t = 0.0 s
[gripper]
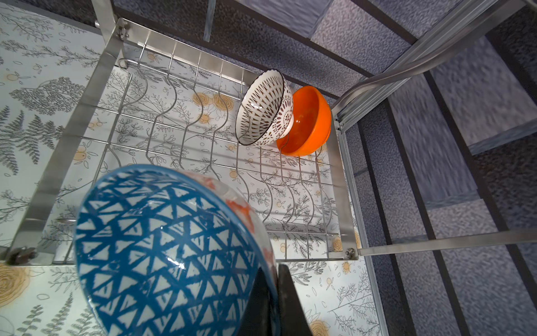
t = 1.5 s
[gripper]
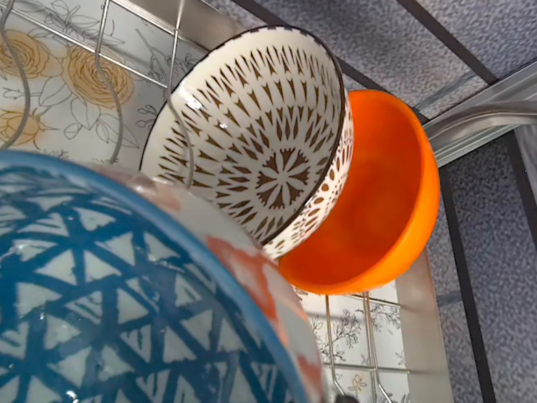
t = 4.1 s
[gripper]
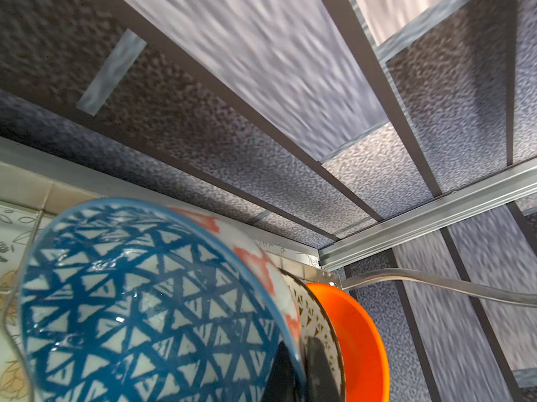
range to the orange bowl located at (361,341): 18.5 cm
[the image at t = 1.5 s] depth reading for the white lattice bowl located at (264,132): 25.9 cm
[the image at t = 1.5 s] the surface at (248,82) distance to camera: 25.2 cm
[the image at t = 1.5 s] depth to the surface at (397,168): 24.9 cm
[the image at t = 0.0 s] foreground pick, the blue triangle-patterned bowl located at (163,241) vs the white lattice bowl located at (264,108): The blue triangle-patterned bowl
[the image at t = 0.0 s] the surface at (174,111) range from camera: 31.3 cm
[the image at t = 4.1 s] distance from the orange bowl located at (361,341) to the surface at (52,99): 26.1 cm
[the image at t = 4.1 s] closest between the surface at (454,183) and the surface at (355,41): The surface at (355,41)
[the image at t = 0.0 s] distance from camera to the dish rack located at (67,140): 18.3 cm
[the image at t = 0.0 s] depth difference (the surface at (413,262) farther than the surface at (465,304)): 7.3 cm
